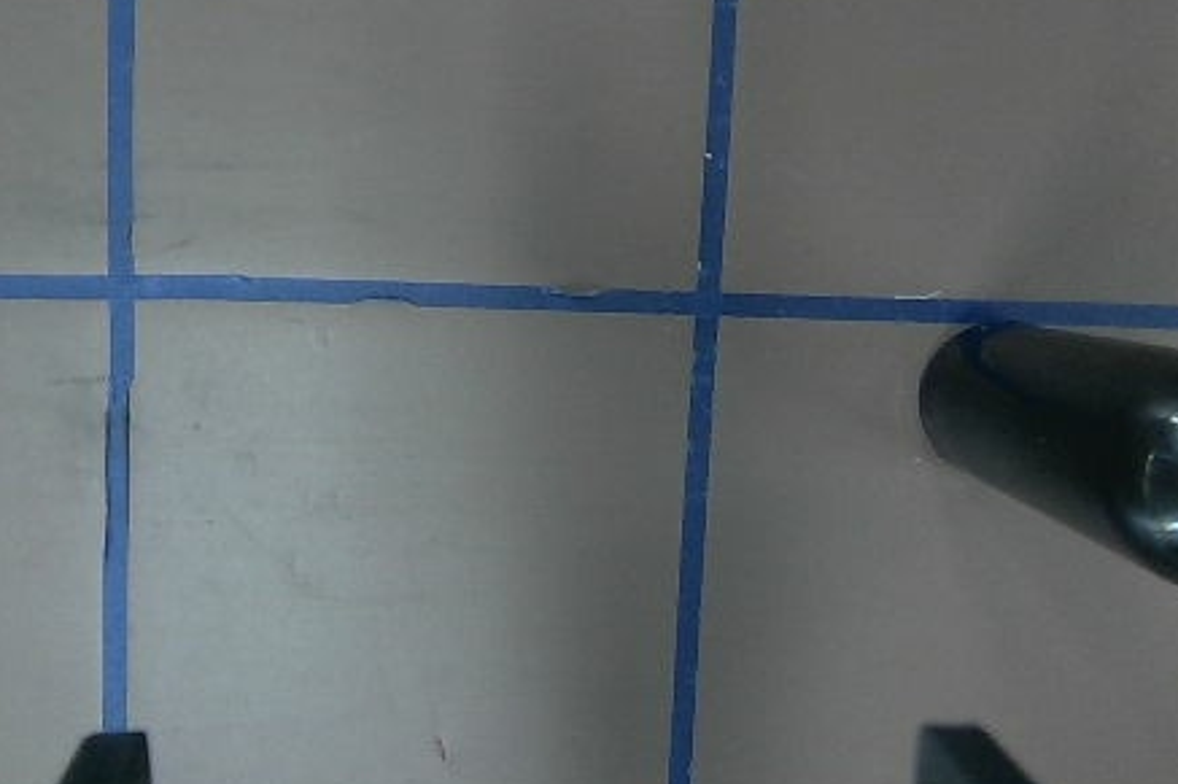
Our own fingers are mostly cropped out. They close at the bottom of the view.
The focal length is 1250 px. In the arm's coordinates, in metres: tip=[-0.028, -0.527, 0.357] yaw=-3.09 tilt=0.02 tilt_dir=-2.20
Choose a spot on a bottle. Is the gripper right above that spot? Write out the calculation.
Bottle: pixel (1149, 445)
Going straight down, the gripper lands at: (446, 372)
Error right in the picture ~ 0.202 m
Error up in the picture ~ -0.002 m
Picture right, in the arm's axes = (cos(yaw), sin(yaw)) = (cos(-3.09), sin(-3.09)) = (-0.999, -0.052)
Picture up, in the arm's axes = (-sin(yaw), cos(yaw)) = (0.052, -0.999)
Move = error right * picture right + error up * picture up = 0.202 * (-0.999, -0.052) + (-0.002) * (0.052, -0.999) = (-0.202, -0.009) m
New position = tip + move = (-0.028, -0.527) + (-0.202, -0.009) = (-0.230, -0.536) m
Distance to move = sqrt((-0.202)**2 + (-0.009)**2) = 0.202 m
Lined up (within 0.02 m)? 0.202 >= 0.02, so no
